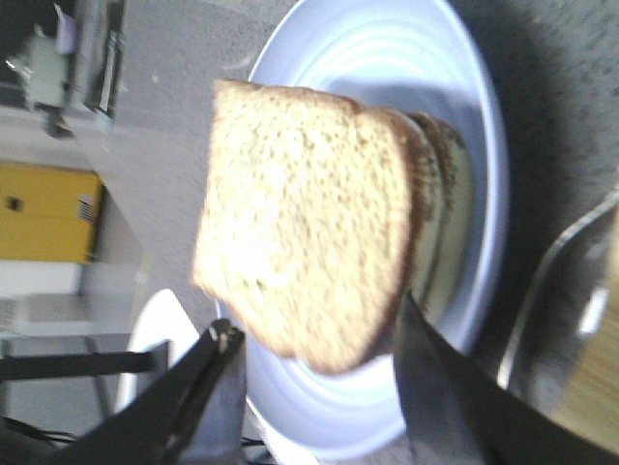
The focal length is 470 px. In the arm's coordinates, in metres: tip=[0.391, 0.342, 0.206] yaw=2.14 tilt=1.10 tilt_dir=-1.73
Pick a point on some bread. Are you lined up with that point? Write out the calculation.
Bread: pixel (321, 222)
Spot straight below the gripper: (524, 350)
Error right in the picture: about -0.039 m
Error up in the picture: about 0.046 m
Picture right, in the arm's axes = (cos(yaw), sin(yaw)) = (cos(2.14), sin(2.14)) = (-0.539, 0.842)
Picture up, in the arm's axes = (-sin(yaw), cos(yaw)) = (-0.842, -0.539)
Move = error right * picture right + error up * picture up = -0.039 * (-0.539, 0.842) + 0.046 * (-0.842, -0.539) = (-0.018, -0.058) m
New position = tip + move = (0.391, 0.342) + (-0.018, -0.058) = (0.373, 0.284) m
Length of the move = sqrt((-0.018)^2 + (-0.058)^2) = 0.061 m
Lined up (within 0.02 m)? 0.061 >= 0.02, so no
